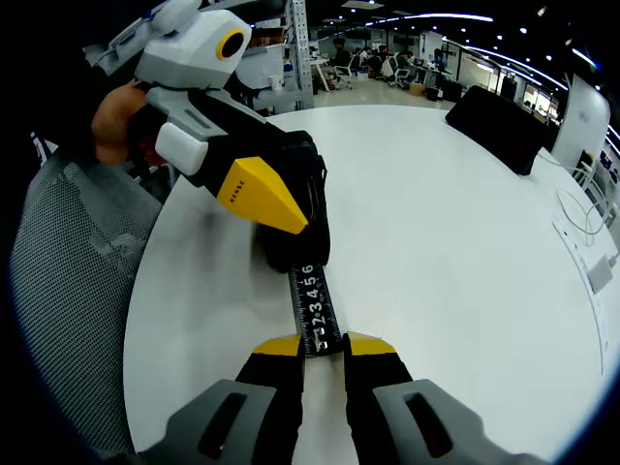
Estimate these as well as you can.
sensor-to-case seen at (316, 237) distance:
5.2 inches
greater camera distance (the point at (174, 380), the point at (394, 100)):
The point at (394, 100)
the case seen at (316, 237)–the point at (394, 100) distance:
146.1 inches
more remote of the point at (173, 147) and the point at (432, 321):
The point at (432, 321)
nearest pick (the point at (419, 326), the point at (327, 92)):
The point at (419, 326)
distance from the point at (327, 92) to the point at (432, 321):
165.7 inches
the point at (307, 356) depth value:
4.2 inches
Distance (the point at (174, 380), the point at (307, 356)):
4.3 inches
